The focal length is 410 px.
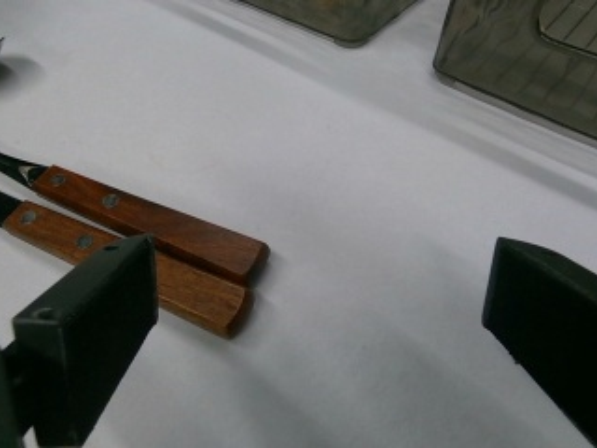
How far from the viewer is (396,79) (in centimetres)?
19.0

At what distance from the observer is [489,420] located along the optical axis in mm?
107

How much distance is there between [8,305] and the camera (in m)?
0.130

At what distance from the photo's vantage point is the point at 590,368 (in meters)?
0.066

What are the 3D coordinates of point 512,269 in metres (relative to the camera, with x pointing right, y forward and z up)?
(0.043, 0.083, -0.009)

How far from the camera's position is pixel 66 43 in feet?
0.728

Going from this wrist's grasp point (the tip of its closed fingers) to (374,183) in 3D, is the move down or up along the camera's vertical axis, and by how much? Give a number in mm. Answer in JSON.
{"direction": "up", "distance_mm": 22}

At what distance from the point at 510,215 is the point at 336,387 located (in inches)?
3.35

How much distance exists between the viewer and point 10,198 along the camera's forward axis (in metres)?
0.150

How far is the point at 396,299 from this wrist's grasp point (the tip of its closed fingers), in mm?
35

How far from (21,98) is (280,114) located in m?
0.133

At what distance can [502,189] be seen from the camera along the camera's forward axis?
151mm

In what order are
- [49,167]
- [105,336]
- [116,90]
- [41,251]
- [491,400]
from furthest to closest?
[116,90]
[49,167]
[41,251]
[491,400]
[105,336]

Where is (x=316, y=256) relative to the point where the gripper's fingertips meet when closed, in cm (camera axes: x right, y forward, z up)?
(0.2, 2.5, -0.5)

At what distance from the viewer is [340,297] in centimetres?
12.9

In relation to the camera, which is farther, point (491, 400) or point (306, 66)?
point (306, 66)

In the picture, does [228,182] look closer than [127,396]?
No

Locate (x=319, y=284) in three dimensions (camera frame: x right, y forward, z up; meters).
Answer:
(0.007, 0.132, -0.020)

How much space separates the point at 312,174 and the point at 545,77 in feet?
0.323

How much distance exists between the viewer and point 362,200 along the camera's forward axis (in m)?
0.151

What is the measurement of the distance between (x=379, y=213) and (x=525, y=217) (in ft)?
0.162

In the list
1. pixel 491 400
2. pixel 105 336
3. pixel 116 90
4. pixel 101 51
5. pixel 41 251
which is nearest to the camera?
pixel 105 336

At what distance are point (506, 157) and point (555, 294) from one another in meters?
0.102

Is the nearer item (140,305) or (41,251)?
(140,305)

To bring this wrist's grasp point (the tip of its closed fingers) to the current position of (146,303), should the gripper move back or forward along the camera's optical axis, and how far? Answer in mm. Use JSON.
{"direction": "back", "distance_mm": 30}

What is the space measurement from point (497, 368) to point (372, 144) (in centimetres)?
9.3

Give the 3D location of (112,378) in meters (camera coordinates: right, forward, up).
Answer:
(-0.033, 0.070, -0.027)
